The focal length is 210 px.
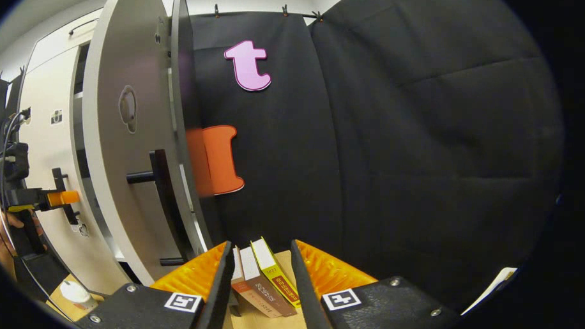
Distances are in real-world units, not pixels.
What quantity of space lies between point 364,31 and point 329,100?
1.367ft

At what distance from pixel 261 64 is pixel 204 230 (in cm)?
75.8

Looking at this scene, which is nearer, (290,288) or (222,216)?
(290,288)

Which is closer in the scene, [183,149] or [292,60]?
[183,149]

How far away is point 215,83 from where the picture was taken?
2.341 feet

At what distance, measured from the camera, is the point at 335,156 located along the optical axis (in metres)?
0.950

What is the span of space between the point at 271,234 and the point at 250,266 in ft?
1.462

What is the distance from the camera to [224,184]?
0.765 m

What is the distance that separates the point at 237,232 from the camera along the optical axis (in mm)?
826

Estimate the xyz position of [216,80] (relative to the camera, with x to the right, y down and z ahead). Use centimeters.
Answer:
(-29.7, -38.3, 71.2)

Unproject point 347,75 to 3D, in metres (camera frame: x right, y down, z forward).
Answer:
(0.264, -0.443, 0.817)

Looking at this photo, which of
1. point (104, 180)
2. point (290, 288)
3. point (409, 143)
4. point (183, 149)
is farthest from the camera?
point (409, 143)

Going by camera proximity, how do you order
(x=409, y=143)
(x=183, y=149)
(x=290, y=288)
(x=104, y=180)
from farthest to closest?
(x=409, y=143), (x=290, y=288), (x=183, y=149), (x=104, y=180)

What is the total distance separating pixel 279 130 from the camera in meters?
0.844

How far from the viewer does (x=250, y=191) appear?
83.0 cm

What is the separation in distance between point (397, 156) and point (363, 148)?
179 millimetres

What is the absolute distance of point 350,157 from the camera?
0.927 metres

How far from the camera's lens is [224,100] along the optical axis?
0.740 meters

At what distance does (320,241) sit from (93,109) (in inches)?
42.08

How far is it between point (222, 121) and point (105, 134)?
0.689m

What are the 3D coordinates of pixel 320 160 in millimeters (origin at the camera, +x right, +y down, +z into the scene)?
(127, -22, 926)

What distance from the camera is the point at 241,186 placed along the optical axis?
80.9 centimetres
